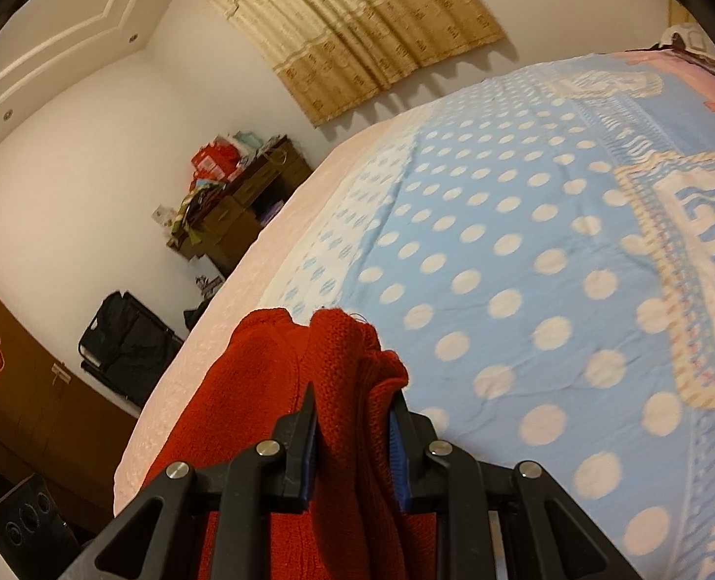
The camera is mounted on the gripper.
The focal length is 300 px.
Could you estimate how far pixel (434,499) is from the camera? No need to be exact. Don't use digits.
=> six centimetres
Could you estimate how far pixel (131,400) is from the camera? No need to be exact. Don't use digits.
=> one hundred forty-two centimetres
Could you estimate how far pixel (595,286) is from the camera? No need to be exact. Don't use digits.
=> nineteen centimetres
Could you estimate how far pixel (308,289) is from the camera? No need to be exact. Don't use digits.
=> forty-seven centimetres
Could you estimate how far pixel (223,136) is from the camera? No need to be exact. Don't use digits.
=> two hundred eleven centimetres
